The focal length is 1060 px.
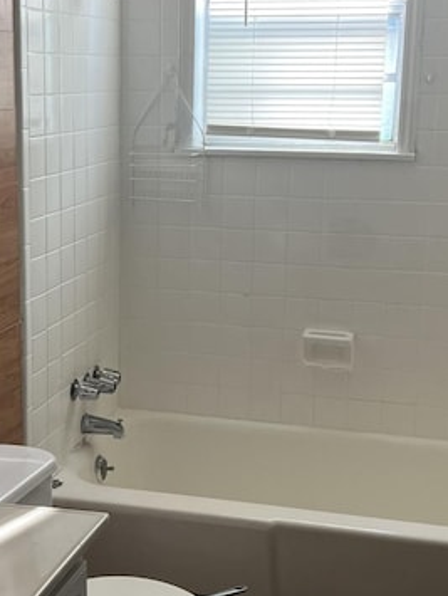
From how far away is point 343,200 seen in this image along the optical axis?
372cm

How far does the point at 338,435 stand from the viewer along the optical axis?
3.83 metres

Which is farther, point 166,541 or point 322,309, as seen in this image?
point 322,309

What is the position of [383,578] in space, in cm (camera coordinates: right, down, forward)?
(45, 79, 302)

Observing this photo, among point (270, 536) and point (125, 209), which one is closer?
point (270, 536)

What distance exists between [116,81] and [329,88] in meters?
0.75

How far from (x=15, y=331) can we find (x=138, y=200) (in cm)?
101

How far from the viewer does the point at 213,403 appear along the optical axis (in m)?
3.96

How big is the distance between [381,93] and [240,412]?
125 cm

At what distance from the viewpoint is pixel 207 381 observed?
396cm

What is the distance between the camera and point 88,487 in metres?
3.22

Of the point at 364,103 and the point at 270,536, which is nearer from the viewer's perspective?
the point at 270,536

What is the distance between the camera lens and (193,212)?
3.83m

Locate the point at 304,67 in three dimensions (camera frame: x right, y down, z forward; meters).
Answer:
(0.28, -0.79, 3.69)

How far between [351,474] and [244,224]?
3.18ft

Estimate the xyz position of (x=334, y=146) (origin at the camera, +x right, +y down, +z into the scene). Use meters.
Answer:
(0.38, -0.52, 3.70)

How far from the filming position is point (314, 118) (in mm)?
3711

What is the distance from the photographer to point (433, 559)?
9.74ft

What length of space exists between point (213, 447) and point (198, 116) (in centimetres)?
120

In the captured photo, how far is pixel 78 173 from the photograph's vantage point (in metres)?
3.43

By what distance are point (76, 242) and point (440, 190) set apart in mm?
1240
